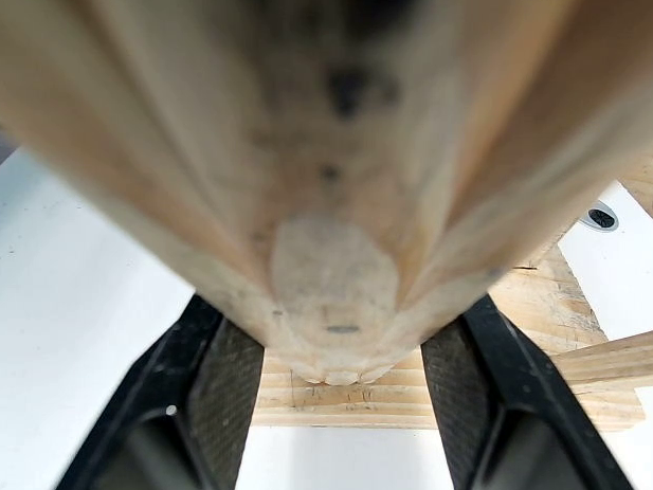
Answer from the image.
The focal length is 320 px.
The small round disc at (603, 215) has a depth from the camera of 32 cm.
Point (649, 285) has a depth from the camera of 27 cm.
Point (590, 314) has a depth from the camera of 24 cm.
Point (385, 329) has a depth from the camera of 6 cm.
